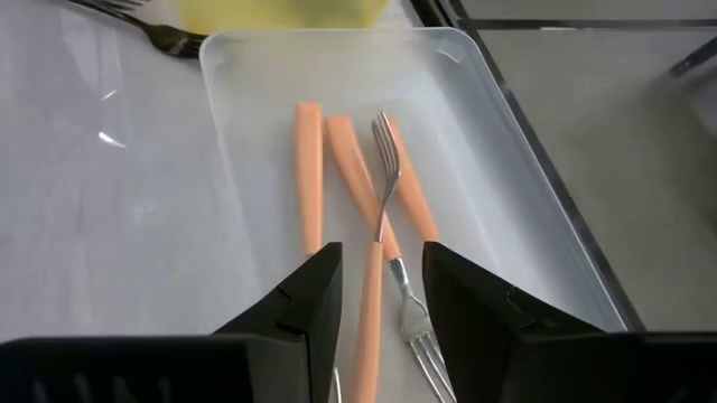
| sideways offset of the dark fork at x=177, y=43 from fingertips | left by 5.6 in |
| fingertip aim correction toward the orange handle at x=340, y=127 | left by 0.9 in; up by 0.5 in |
| gripper-frame up/down to the dark fork at x=177, y=43 | up by 2.7 in |
| the orange handle at x=340, y=127 z distance from camera | 10.3 in |
| the dark fork at x=177, y=43 distance along gripper axis | 7.5 in |
